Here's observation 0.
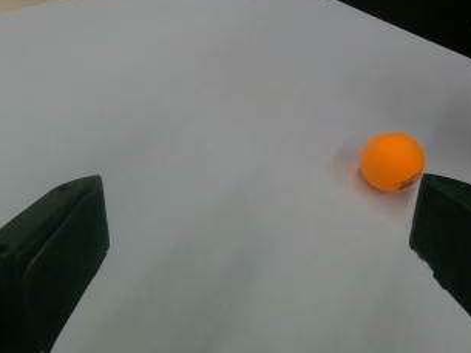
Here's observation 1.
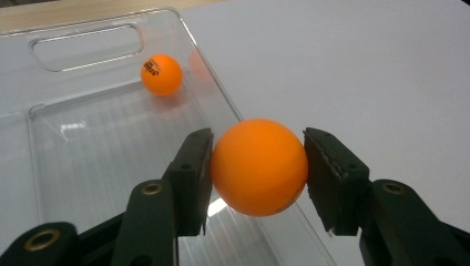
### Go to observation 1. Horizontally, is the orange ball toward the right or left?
left

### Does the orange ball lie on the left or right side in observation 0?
right

